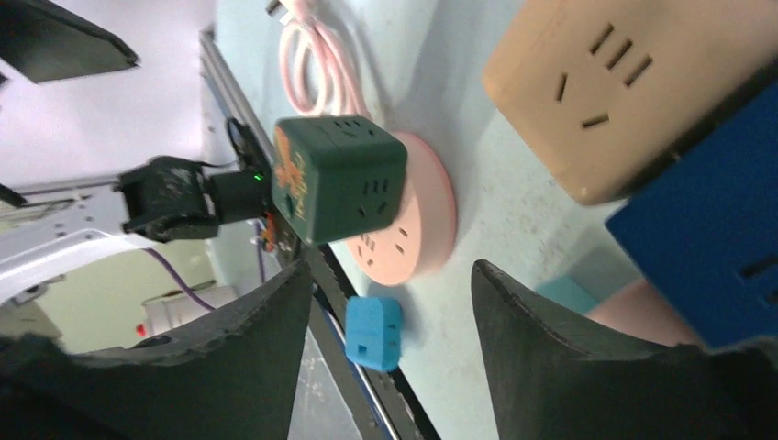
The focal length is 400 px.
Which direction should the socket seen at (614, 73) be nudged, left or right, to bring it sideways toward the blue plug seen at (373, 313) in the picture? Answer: left
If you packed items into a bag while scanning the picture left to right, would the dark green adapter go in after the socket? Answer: no
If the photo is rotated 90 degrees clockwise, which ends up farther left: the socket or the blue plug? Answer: the blue plug
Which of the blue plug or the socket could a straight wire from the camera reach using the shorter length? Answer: the socket
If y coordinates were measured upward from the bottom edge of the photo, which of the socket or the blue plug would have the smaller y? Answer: the blue plug
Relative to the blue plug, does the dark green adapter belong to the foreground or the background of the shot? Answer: the foreground
